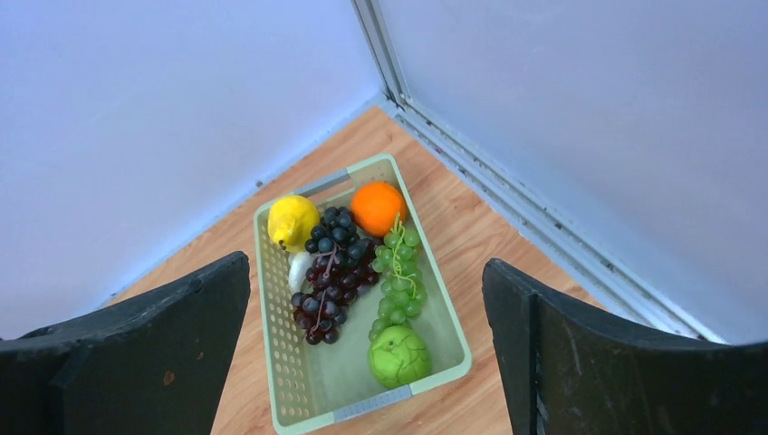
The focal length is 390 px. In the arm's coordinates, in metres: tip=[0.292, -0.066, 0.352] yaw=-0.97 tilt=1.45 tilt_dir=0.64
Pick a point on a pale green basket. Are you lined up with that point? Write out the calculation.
Pale green basket: at (326, 390)
Where the gripper would land if lowered straight down: (460, 376)
Offset right in the picture ≈ -0.172 m
Offset up in the picture ≈ 0.006 m (as if seen from straight overhead; perspective puts the point's pixel below the landing spot)
Picture right, in the arm's axes = (cos(yaw), sin(yaw)) = (cos(-0.97), sin(-0.97)) = (0.565, -0.825)
Picture up, in the arm's axes = (-sin(yaw), cos(yaw)) = (0.825, 0.565)
Move = offset right · picture right + offset up · picture up = -0.172 · (0.565, -0.825) + 0.006 · (0.825, 0.565) = (-0.092, 0.145) m
Target = tip + move = (0.292, -0.066) + (-0.092, 0.145) = (0.200, 0.079) m
Length of the move = √((-0.092)² + 0.145²) = 0.172 m
Lined up (within 0.02 m)? 0.172 ≥ 0.02, so no
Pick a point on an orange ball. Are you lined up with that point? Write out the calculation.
Orange ball: at (377, 199)
Where the gripper would land if lowered straight down: (460, 376)
Offset right in the picture ≈ -0.085 m
Offset up in the picture ≈ 0.218 m
Picture right, in the arm's axes = (cos(yaw), sin(yaw)) = (cos(-0.97), sin(-0.97)) = (0.565, -0.825)
Picture up, in the arm's axes = (-sin(yaw), cos(yaw)) = (0.825, 0.565)
Move = offset right · picture right + offset up · picture up = -0.085 · (0.565, -0.825) + 0.218 · (0.825, 0.565) = (0.132, 0.193) m
Target = tip + move = (0.292, -0.066) + (0.132, 0.193) = (0.424, 0.127) m
Length of the move = √(0.132² + 0.193²) = 0.234 m
Lined up (within 0.02 m)? 0.234 ≥ 0.02, so no
